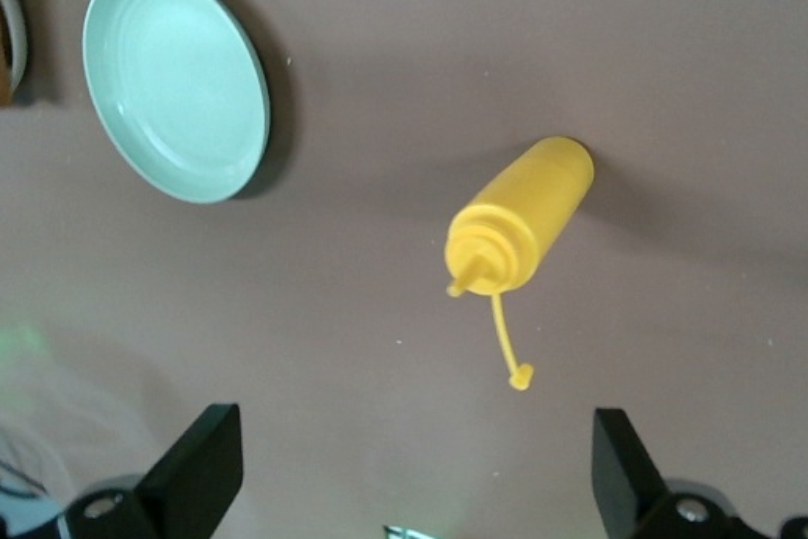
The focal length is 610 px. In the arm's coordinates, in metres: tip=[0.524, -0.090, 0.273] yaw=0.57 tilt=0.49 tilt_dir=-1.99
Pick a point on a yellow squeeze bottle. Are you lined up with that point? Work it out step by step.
Yellow squeeze bottle: pixel (501, 234)
Spot straight below the gripper: (610, 149)
Offset right in the image ≈ -0.024 m
Offset up in the image ≈ -0.004 m
Image right, in the arm's axes = (cos(yaw), sin(yaw)) = (cos(0.57), sin(0.57)) = (0.842, 0.540)
Image up, in the arm's axes = (-sin(yaw), cos(yaw)) = (-0.540, 0.842)
Move = offset right · image right + offset up · image up = -0.024 · (0.842, 0.540) + (-0.004) · (-0.540, 0.842) = (-0.018, -0.016) m
Target = tip + move = (0.524, -0.090) + (-0.018, -0.016) = (0.506, -0.106) m
Length of the move = √((-0.018)² + (-0.016)²) = 0.024 m
Lined up (within 0.02 m)? 0.024 ≥ 0.02, so no
